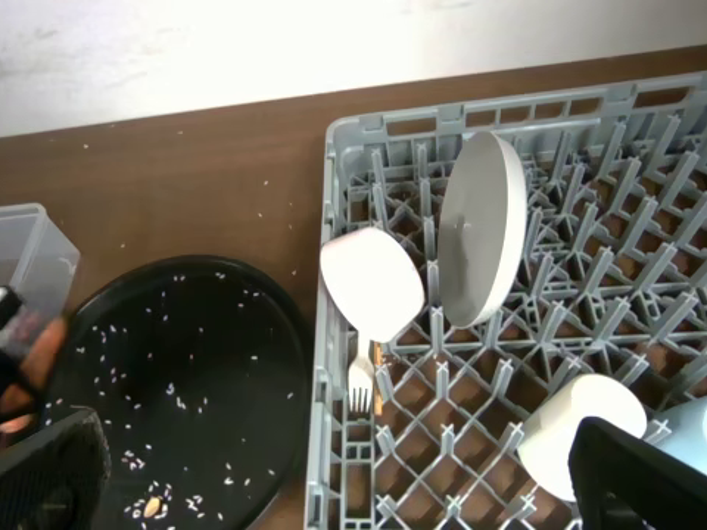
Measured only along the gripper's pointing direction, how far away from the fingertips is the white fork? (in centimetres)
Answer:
About 33.2 centimetres
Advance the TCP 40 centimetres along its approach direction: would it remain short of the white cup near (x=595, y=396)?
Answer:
No
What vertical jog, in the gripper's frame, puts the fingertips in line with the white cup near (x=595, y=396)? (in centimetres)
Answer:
Down: 17.0 centimetres
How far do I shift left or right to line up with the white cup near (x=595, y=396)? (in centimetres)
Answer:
Right: 19.9 centimetres
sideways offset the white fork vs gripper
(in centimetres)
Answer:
Right: 2.7 centimetres
